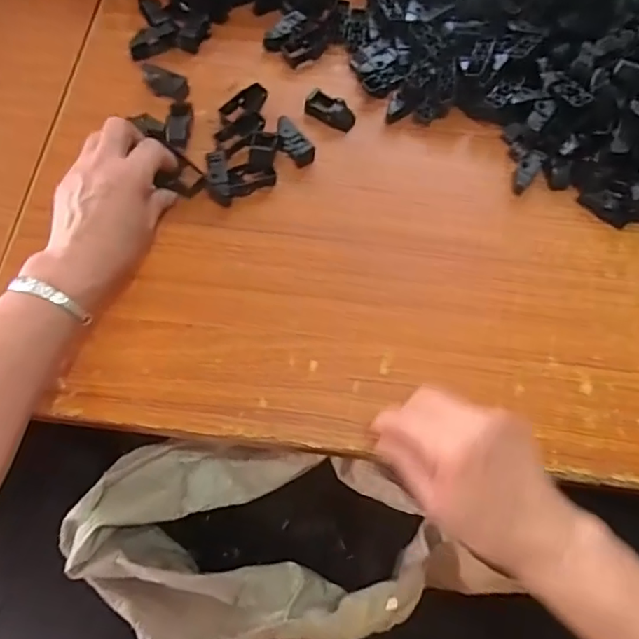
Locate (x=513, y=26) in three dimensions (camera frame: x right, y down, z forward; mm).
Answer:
(193, -293, 549)

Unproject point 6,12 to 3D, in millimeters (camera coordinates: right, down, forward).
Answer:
(-340, -333, 576)

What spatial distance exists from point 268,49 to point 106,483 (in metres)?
0.445

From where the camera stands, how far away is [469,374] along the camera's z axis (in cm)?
45.7

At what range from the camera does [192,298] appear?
477 millimetres

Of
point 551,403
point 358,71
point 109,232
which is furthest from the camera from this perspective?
point 358,71

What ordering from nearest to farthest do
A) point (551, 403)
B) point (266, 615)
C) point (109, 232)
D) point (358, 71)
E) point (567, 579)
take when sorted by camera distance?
point (567, 579), point (109, 232), point (551, 403), point (266, 615), point (358, 71)

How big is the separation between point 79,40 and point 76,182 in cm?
25.8

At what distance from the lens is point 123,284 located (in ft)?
1.545

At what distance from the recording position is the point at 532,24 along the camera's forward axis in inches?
21.58

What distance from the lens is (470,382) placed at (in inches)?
17.88

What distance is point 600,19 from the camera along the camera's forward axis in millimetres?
538

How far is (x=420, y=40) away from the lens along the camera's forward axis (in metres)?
0.539

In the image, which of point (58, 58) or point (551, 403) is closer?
point (551, 403)

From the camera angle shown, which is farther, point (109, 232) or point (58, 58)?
point (58, 58)

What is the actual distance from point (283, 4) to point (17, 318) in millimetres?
434

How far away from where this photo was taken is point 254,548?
2.051 feet

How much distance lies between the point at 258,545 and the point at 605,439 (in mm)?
373

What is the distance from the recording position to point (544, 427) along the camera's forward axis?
1.448ft

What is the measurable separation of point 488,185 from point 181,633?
48.0 centimetres

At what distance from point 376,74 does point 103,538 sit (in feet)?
1.627

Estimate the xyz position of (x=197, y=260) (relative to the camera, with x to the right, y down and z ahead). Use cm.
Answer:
(-10.8, -5.2, 49.0)

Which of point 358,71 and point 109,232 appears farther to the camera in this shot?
point 358,71
